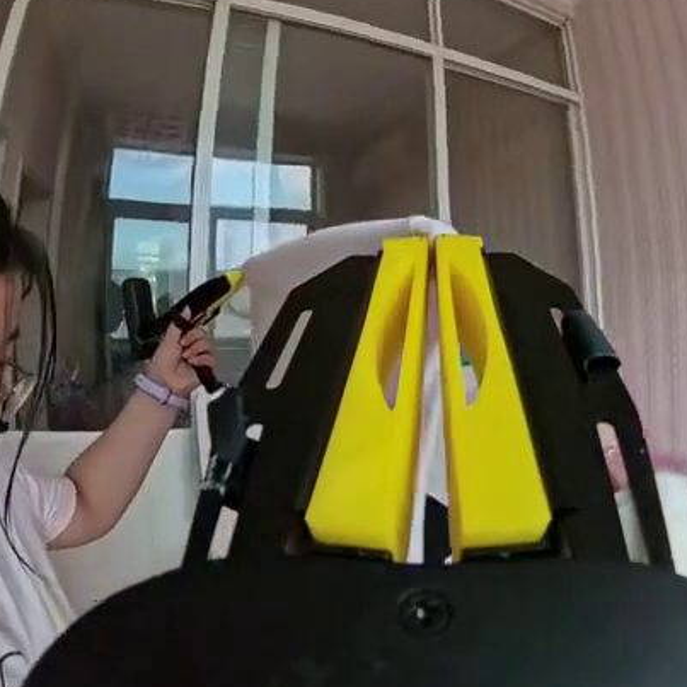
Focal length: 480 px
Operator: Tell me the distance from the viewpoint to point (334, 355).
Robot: about 8.6 cm
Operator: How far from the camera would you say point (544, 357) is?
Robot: about 7.8 cm
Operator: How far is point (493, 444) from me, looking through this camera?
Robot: about 7.0 cm
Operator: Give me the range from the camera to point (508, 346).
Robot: about 8.1 cm
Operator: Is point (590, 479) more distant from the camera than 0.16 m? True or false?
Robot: false
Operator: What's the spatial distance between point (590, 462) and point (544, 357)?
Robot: about 2.1 cm
